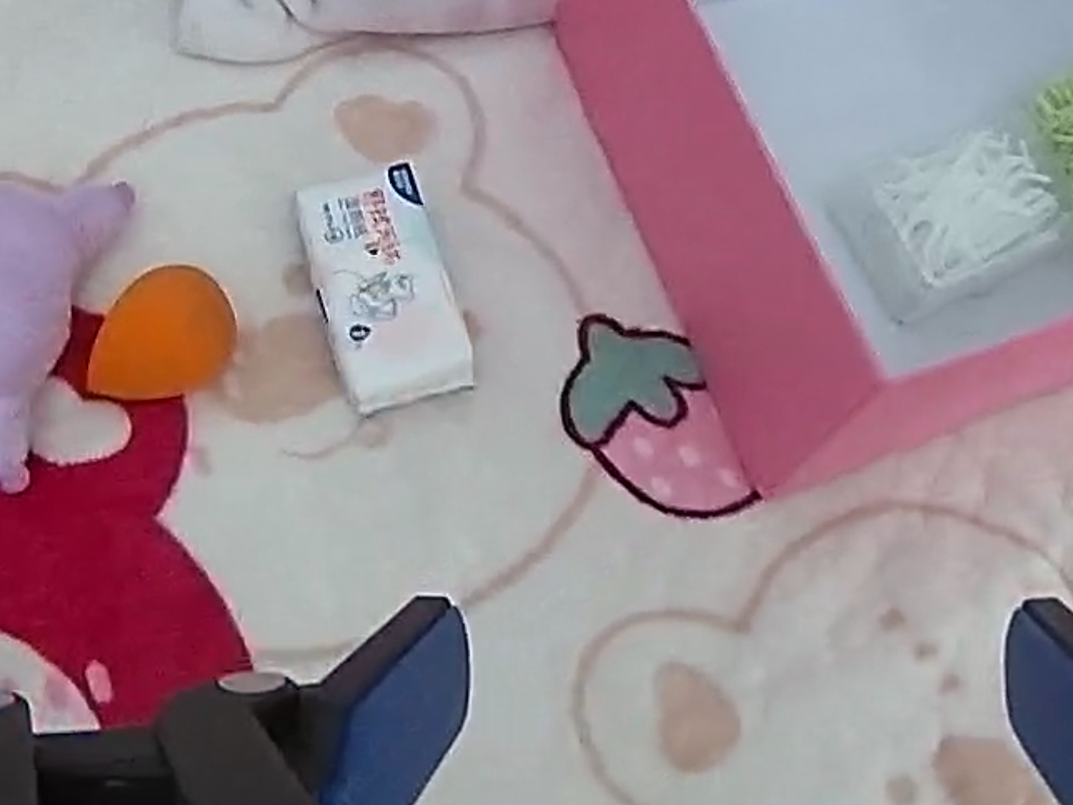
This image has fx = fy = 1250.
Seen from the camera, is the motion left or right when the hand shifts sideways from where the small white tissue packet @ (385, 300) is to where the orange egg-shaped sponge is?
left

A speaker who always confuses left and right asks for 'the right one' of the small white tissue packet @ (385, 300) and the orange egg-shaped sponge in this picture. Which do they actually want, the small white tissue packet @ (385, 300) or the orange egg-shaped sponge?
the orange egg-shaped sponge

